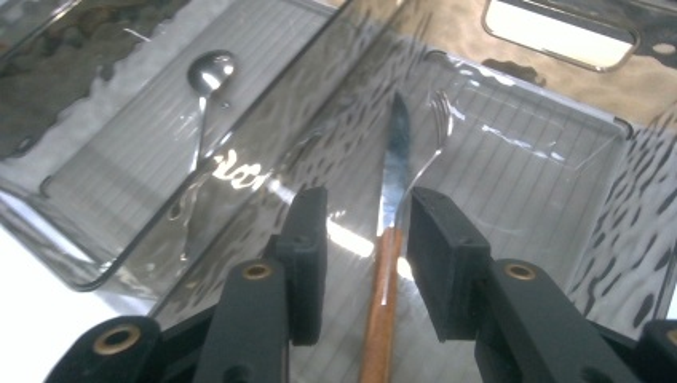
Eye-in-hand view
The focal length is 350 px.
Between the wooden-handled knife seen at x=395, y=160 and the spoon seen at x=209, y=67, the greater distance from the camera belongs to the spoon.
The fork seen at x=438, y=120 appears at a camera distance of 0.248 metres.
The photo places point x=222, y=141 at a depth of 0.162 metres.
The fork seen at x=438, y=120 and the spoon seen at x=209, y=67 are 0.184 metres apart.
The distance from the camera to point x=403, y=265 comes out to 0.203 metres.
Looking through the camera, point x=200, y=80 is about 0.275 metres away.
